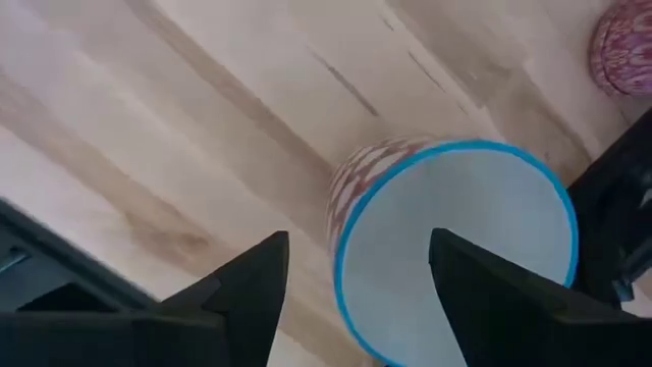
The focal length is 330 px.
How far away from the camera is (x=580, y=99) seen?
0.177 metres

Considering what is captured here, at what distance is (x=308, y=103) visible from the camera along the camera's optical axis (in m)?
0.173

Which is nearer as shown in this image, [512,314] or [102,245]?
[512,314]

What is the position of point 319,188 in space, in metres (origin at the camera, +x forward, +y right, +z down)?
(0.182, -0.004, 0.002)

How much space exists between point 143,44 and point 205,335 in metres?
0.165

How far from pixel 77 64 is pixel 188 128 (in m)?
0.062

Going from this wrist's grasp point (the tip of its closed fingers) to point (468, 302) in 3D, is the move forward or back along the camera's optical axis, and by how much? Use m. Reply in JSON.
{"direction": "back", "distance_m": 0.027}

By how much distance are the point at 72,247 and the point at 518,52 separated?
0.265 metres

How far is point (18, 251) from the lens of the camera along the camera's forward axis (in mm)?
184

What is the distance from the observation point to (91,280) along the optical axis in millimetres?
189

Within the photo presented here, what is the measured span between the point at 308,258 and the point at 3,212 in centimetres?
16.8

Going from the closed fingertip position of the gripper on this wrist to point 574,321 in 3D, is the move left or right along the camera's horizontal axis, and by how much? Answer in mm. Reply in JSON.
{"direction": "right", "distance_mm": 30}

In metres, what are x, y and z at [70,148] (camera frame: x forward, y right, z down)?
(0.173, -0.135, -0.019)

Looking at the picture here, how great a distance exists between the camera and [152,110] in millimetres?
170

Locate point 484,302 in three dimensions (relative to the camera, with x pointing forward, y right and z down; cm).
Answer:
(7.5, 3.6, 2.7)

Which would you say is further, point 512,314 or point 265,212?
point 265,212

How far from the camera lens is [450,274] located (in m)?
0.090

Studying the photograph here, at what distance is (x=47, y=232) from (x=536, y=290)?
9.02 inches

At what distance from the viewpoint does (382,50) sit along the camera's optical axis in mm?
168

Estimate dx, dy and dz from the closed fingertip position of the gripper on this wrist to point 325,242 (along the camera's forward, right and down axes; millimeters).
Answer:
(79, -11, 14)

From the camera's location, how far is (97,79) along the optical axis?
0.545 feet

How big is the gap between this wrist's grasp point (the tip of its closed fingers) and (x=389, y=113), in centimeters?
9.0

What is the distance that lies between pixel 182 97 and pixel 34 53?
7.5 centimetres

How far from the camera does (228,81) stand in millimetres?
169
